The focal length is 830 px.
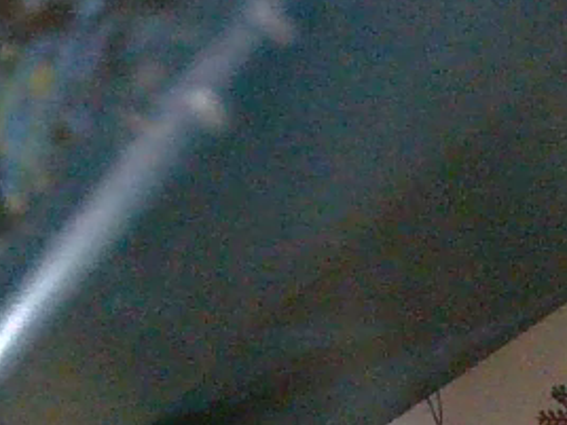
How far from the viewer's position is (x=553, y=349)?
9.4 centimetres

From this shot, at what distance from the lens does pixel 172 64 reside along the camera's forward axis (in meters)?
0.031

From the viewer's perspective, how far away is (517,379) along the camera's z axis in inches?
3.79

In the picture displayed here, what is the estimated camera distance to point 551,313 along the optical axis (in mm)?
93
